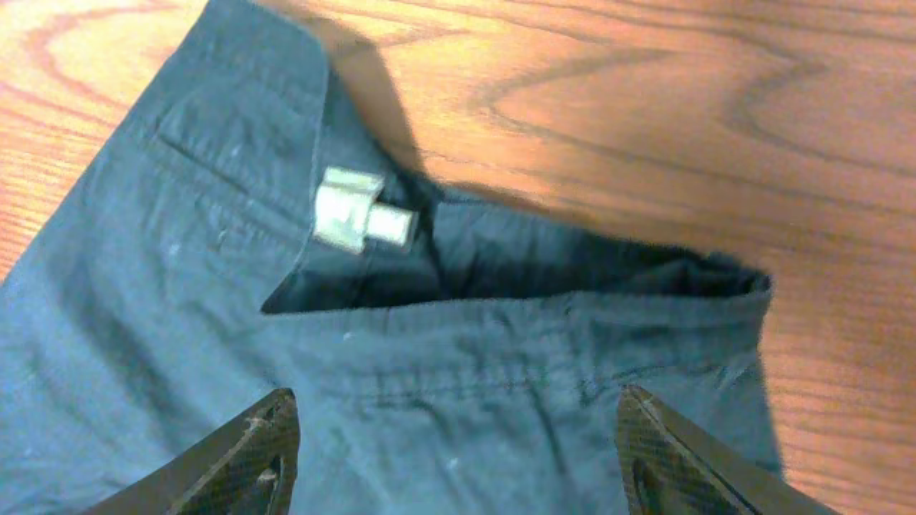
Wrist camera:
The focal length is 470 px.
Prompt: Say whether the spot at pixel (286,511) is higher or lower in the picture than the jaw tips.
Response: Lower.

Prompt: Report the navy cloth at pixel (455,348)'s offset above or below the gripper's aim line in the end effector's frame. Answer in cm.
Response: 6.7 centimetres down.

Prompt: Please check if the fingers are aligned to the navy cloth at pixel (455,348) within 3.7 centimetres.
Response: No.

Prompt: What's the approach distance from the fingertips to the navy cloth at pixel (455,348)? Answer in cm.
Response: ~11.9 centimetres.

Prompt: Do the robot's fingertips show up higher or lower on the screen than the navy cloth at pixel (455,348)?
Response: Lower.

